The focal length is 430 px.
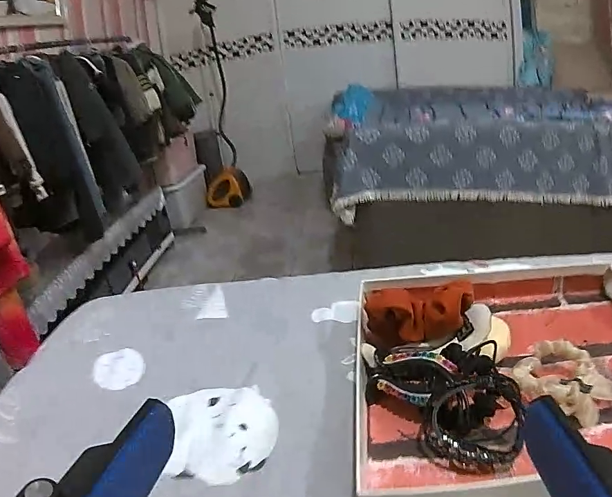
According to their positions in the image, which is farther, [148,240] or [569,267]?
[148,240]

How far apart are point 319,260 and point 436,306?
6.138 ft

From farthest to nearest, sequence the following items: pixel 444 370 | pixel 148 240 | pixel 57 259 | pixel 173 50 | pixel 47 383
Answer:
pixel 173 50 > pixel 148 240 > pixel 57 259 > pixel 47 383 > pixel 444 370

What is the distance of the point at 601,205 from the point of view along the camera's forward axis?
1.494 metres

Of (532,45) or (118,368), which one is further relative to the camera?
(532,45)

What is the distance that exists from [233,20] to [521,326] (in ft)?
11.410

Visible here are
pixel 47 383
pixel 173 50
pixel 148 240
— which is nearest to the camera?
pixel 47 383

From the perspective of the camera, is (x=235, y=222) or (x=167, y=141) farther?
(x=235, y=222)

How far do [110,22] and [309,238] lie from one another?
7.022ft

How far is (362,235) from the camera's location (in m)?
1.675

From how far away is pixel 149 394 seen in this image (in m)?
0.349

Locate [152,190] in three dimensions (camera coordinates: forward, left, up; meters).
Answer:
(2.460, 0.929, 0.359)

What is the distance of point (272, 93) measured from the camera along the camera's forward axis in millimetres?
3365

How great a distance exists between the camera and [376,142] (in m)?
1.507

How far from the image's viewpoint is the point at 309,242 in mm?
2413

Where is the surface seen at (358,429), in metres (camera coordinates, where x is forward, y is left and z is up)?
(0.248, -0.032, -0.113)

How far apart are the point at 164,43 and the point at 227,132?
0.993 meters

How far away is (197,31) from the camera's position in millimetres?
3163

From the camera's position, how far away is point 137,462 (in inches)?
3.40

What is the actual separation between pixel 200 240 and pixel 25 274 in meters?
1.618

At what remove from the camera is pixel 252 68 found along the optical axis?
3287 millimetres

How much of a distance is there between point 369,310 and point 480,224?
4.671ft

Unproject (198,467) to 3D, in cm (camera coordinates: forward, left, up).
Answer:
(27.2, 8.0, -15.5)
